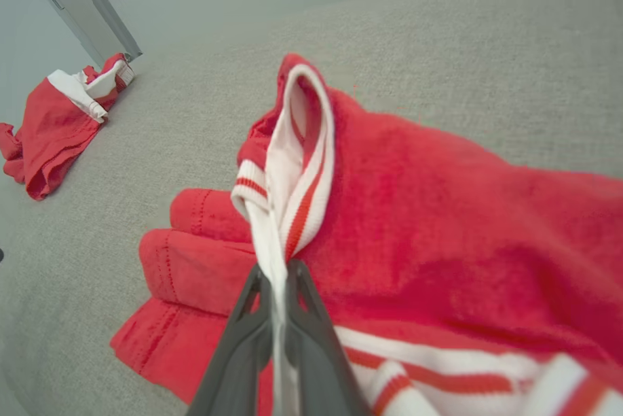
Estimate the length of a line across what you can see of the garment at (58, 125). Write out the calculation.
True span ~ 20.1 cm
Endpoints: (4, 172), (129, 66)
Span in pixels = sqrt((129 - 4)**2 + (172 - 66)**2) = 164 px
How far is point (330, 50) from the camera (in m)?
0.28
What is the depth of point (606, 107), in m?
0.15
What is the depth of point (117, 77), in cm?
41.6
